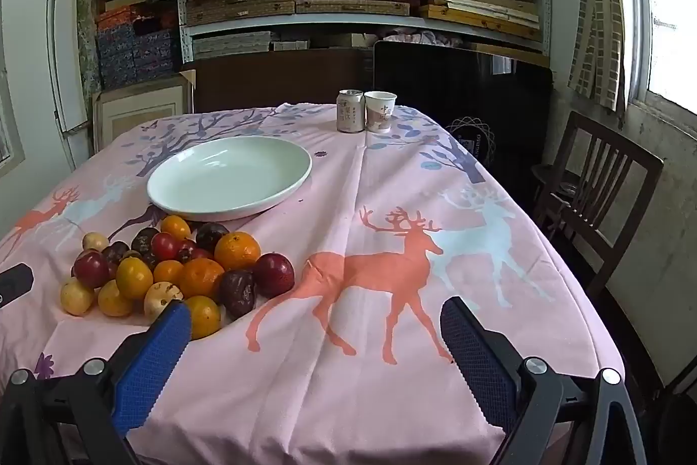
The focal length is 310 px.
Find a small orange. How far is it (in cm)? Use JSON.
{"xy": [236, 249], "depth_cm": 29.2}
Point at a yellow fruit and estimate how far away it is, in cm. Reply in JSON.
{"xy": [113, 303], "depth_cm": 24.1}
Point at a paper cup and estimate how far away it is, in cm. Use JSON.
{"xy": [378, 101], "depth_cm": 62.6}
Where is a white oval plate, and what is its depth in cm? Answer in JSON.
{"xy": [228, 178], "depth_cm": 48.4}
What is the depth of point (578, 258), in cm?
89.2
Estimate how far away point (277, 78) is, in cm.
134.8
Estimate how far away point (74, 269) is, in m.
0.24
